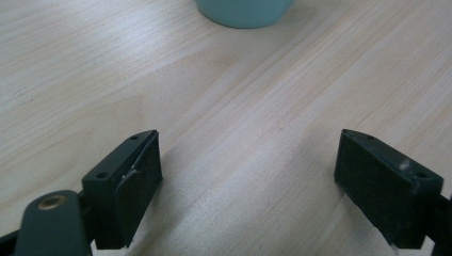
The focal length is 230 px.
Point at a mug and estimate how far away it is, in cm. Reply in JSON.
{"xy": [236, 13], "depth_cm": 14.0}
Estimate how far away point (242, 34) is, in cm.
14.8
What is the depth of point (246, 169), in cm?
10.6
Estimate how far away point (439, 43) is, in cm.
14.7
